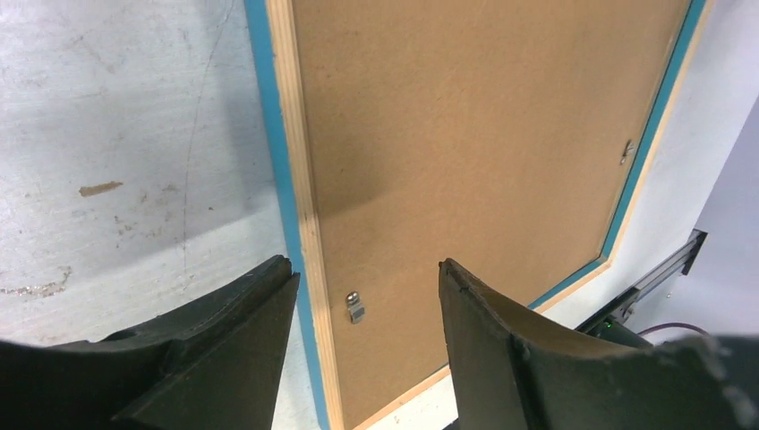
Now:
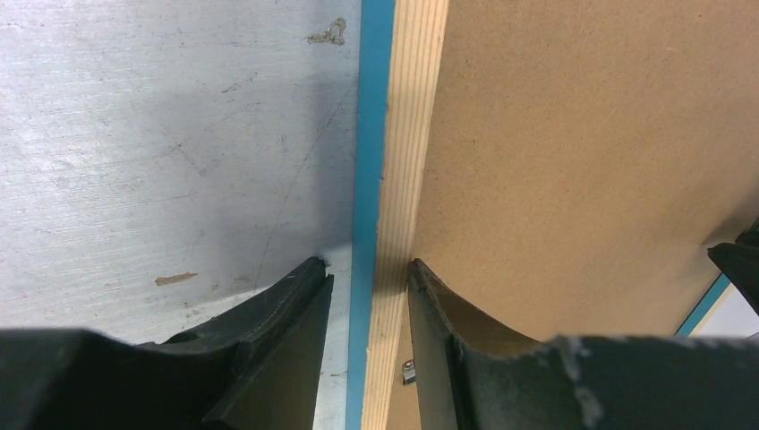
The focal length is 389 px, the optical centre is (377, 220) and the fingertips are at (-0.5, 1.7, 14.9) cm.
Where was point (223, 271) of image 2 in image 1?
[149, 181]
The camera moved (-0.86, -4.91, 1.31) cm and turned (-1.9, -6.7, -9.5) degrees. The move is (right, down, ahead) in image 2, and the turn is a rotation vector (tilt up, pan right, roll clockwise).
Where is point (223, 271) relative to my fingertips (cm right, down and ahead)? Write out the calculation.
In image 1: (149, 181)
Lens distortion: small
With the camera's turn undone = (149, 181) rotated by (1.9, 6.7, 9.5) degrees = (215, 139)
Shift in y = 139 − 271 = -132 px
Pixels from centre = 139 − 220 = -81 px
Depth = (focal length × move down − pixels from centre × move ahead) / shift = (389 × (-4.91) − (-81) × 1.31) / (-132) = (-1909.99 − (-106.11)) / (-132) = -1803.88 / (-132) = 13.7 cm
Right of the camera = (x − centre x) × depth / focal length = (223 − 377) × 13.7 / 389 = -5.4 cm
Down from the camera = (y − centre y) × depth / focal length = (271 − 220) × 13.7 / 389 = 1.8 cm
From the fingertips = (right, down, depth) − fingertips = (-5.4, 1.8, 13.7) − (-0.5, 1.7, 14.9) = (-4.9, 0.1, -1.2) cm
Between the fingers? maybe
